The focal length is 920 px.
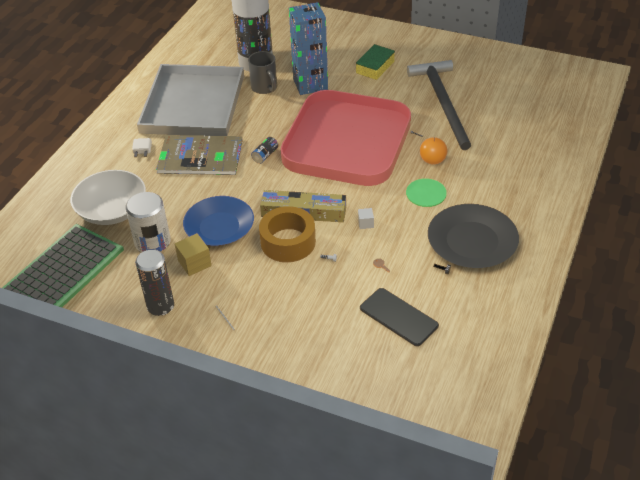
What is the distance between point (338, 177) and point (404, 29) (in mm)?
616

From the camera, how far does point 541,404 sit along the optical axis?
7.811 ft

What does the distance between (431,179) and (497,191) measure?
143mm

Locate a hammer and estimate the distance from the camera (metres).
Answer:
(442, 96), 2.157 metres

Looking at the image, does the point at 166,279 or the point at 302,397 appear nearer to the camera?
the point at 302,397

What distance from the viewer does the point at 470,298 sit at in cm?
174.9

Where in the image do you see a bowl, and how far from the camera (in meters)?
[105, 196], 1.978 meters

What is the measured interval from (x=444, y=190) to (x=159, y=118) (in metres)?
0.701

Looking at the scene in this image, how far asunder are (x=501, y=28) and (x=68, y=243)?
173.1cm

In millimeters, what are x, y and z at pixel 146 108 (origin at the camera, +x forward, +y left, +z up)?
(2167, 410, 311)

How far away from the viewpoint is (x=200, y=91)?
2.237m

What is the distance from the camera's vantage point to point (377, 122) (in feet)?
6.987

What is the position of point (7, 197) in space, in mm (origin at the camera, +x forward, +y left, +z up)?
(3010, 1025, 139)

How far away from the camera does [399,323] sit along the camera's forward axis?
1701 millimetres

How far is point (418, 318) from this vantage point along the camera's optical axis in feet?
5.604

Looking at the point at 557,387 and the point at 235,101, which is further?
the point at 557,387

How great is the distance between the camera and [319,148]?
6.793 feet

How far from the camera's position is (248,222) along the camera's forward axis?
6.203 feet

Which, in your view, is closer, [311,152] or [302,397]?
[302,397]
